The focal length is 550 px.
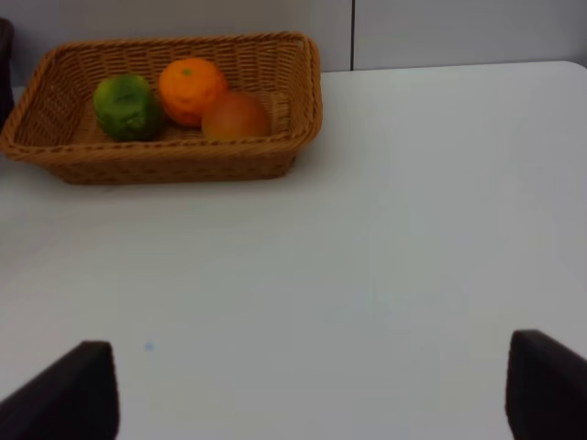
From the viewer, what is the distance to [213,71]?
0.569m

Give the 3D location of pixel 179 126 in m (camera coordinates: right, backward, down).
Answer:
(-0.120, -0.592, -0.104)

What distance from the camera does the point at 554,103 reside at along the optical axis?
59.6 centimetres

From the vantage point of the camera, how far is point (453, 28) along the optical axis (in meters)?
0.622

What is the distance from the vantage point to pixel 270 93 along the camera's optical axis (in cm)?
63.3

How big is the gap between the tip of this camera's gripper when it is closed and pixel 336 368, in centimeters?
29.2

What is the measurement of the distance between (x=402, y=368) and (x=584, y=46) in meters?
0.469

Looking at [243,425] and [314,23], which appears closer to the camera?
[243,425]

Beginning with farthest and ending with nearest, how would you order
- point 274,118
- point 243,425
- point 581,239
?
point 274,118 > point 581,239 > point 243,425

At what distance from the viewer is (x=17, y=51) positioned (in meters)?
0.645

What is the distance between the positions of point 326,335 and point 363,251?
0.089 m

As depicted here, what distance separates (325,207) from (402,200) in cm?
7.2

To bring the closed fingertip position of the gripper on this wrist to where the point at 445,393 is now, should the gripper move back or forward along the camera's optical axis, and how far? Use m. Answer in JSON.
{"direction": "forward", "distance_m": 0.264}

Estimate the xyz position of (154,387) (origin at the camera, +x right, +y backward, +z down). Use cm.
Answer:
(-9.9, -40.1, 11.8)

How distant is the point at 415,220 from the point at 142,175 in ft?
0.852

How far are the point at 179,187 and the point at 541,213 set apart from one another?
336 millimetres

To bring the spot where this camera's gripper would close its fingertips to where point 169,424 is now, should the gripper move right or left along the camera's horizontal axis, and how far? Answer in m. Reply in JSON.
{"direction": "left", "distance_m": 0.088}

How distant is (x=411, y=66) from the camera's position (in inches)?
25.92

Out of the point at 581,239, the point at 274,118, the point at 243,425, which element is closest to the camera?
the point at 243,425

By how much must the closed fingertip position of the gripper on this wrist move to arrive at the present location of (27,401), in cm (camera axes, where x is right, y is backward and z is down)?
(-4.8, 2.9, -0.2)

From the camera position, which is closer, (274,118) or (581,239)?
(581,239)

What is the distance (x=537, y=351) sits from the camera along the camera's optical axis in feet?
0.343

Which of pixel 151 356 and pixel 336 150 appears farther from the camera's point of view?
pixel 336 150

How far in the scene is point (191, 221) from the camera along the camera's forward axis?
0.513 metres

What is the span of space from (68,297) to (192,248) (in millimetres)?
108

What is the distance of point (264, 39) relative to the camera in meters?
0.606

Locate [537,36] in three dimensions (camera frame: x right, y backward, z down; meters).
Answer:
(0.277, -0.630, -0.212)
